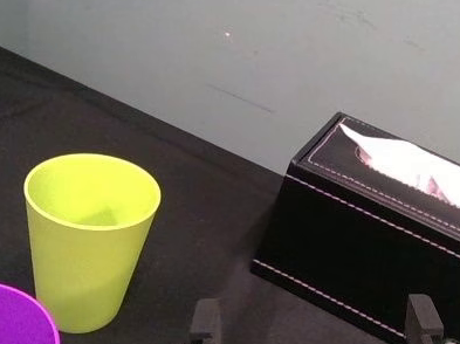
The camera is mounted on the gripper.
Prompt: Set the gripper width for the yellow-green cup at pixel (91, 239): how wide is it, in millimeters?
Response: approximately 57 mm

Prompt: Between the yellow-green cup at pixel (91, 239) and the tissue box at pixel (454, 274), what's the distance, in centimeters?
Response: approximately 20.5 cm

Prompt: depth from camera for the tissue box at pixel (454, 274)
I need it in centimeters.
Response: approximately 27.8 cm

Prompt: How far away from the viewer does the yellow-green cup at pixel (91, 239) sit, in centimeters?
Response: approximately 20.6 cm

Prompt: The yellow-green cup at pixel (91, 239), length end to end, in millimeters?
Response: approximately 95 mm

